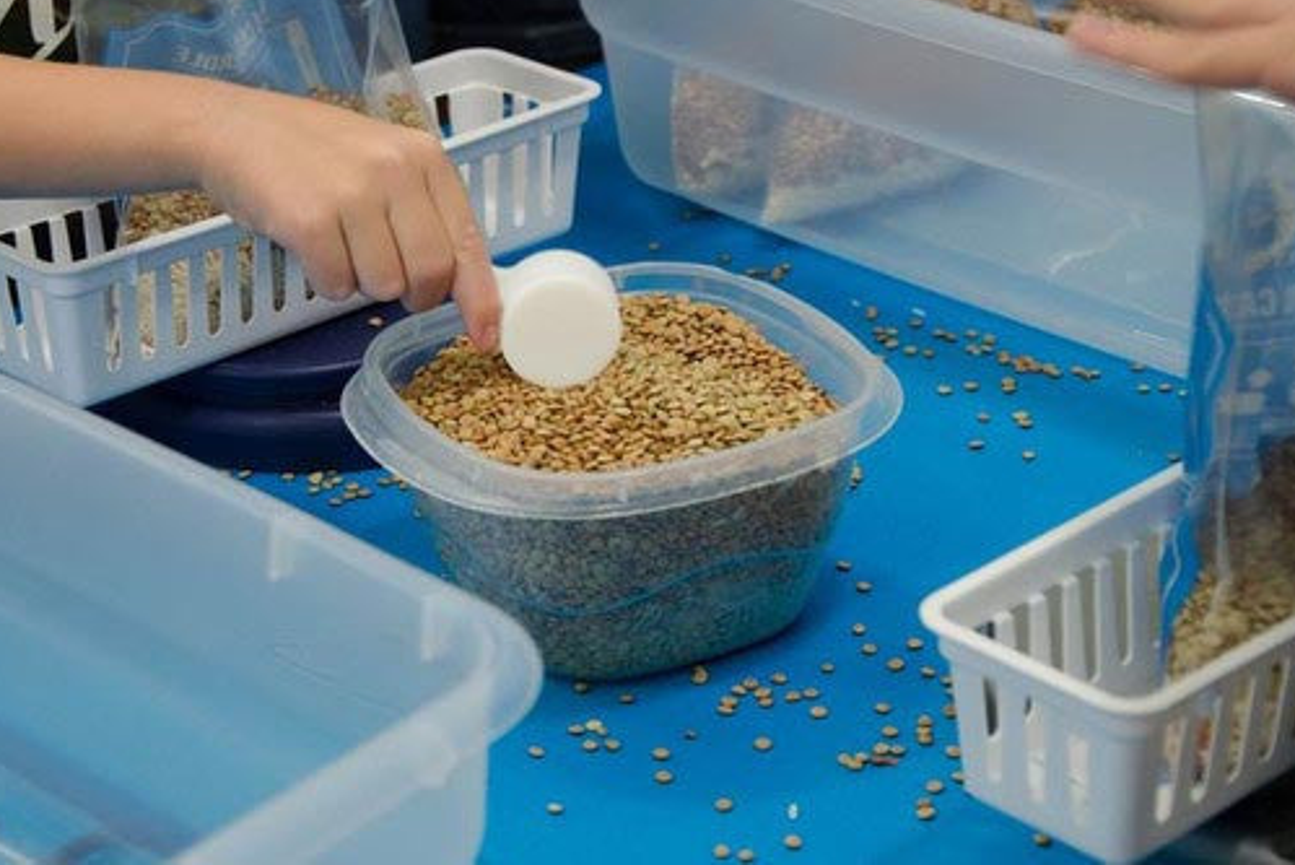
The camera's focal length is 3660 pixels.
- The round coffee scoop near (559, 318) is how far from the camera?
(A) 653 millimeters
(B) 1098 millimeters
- B
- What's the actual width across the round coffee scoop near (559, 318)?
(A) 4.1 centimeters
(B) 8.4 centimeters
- A
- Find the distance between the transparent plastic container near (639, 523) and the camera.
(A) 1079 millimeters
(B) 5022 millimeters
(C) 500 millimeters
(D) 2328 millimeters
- A
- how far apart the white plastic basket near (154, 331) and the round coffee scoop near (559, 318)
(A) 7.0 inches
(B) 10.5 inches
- A
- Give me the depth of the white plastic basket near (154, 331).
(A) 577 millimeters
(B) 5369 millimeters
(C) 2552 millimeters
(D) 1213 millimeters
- D
